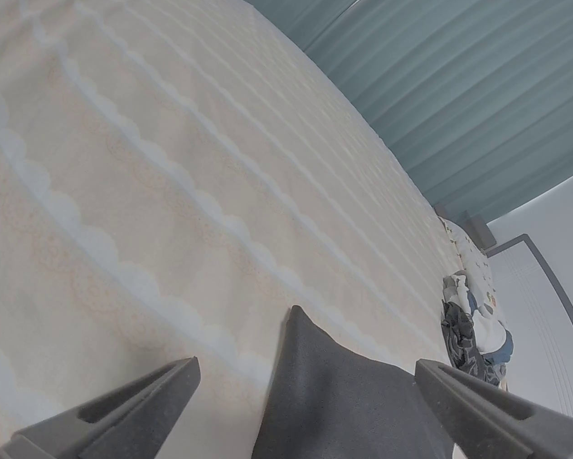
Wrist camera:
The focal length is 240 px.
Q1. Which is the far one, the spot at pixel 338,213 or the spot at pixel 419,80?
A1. The spot at pixel 419,80

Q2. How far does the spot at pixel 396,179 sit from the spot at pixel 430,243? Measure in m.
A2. 0.259 m

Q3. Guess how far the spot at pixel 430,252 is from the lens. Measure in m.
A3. 0.618 m

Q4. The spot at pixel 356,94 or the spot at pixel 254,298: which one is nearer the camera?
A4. The spot at pixel 254,298

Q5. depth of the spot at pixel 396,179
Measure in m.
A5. 0.789 m

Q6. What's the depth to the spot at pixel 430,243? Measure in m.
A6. 0.689 m

